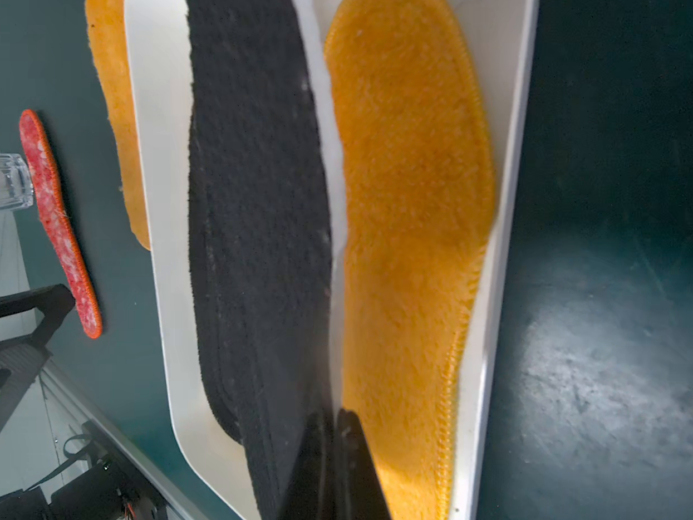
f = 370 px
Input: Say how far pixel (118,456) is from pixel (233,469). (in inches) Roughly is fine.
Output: Approximately 12in
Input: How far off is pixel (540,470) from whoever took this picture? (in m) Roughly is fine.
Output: Approximately 0.15m
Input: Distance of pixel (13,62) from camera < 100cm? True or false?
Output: True
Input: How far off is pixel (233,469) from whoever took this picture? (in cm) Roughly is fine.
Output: Approximately 23cm
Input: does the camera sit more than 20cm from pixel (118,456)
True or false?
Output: True
